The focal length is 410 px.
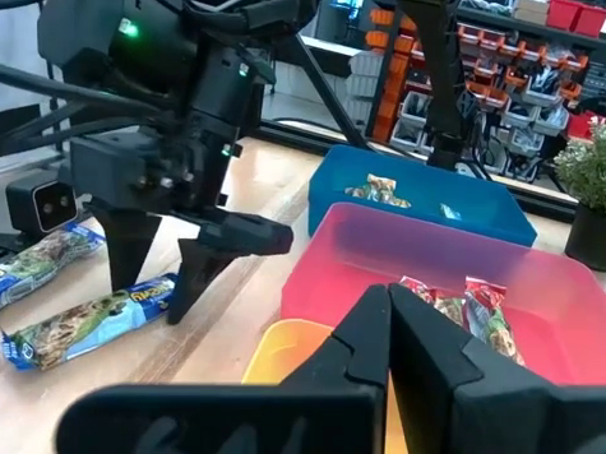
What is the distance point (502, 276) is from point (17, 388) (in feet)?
1.297

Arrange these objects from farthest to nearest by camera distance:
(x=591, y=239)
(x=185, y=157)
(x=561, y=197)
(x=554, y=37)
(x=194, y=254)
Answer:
(x=554, y=37)
(x=561, y=197)
(x=591, y=239)
(x=194, y=254)
(x=185, y=157)

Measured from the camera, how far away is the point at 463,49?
200.9 cm

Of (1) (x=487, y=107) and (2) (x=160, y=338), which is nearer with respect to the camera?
(2) (x=160, y=338)

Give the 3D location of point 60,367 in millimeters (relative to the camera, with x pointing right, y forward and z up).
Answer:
(-151, 274, -88)

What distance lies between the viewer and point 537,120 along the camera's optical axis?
1921 millimetres

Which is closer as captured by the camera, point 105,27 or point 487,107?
point 105,27

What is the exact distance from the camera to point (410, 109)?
8.027 ft

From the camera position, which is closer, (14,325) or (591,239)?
(14,325)

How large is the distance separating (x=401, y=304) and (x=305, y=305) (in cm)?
27.0

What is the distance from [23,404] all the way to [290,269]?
22.6cm

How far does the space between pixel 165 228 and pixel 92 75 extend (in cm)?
22.0

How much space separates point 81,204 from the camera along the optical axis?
0.443m

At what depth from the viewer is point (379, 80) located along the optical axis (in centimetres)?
243.3

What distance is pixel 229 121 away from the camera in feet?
0.910

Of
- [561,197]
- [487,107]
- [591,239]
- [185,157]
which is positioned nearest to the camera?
[185,157]

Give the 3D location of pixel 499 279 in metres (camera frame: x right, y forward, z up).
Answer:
(0.200, 0.400, -0.054)

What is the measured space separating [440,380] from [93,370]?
0.273 m

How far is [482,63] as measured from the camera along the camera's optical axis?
1992 mm

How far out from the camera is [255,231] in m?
0.275

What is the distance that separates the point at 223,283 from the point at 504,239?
284mm

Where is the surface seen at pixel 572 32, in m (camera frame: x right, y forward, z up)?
(1.245, 1.781, 0.902)

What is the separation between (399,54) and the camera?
2.324m
